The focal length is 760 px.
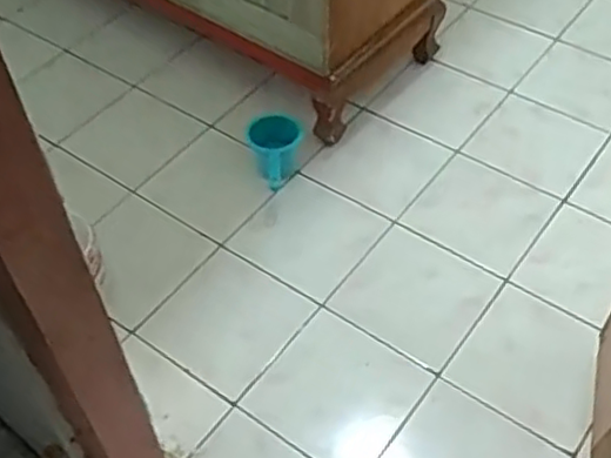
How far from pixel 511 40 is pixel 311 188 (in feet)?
3.191

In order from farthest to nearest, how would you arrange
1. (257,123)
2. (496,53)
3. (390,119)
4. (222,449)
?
(496,53)
(390,119)
(257,123)
(222,449)

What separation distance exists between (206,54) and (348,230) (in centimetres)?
79.6

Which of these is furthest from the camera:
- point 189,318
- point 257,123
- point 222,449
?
point 257,123

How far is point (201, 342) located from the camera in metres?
1.718

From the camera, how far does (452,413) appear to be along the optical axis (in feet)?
5.128

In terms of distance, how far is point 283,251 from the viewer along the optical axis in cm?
184.1

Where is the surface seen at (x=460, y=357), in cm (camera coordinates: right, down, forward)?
(33.5, 27.9, 164.8)

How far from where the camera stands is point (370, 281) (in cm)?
175.2

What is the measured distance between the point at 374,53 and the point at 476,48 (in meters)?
0.579

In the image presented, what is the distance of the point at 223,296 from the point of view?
5.859 ft

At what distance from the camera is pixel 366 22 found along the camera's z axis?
1.932m

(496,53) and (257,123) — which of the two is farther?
(496,53)

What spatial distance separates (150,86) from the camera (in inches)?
90.34

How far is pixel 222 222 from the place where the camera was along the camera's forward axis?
1928 mm

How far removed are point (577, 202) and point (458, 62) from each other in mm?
674

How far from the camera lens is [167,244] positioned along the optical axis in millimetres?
1869

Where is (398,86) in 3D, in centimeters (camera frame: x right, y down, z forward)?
(28.2, -43.1, 229.8)

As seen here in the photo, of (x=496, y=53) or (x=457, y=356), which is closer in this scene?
(x=457, y=356)

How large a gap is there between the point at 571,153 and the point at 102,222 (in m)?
1.253

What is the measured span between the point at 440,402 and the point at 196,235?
72.1cm

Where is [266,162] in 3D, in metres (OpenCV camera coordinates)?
(-0.100, -0.169, 1.940)

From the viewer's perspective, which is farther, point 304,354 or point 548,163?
point 548,163
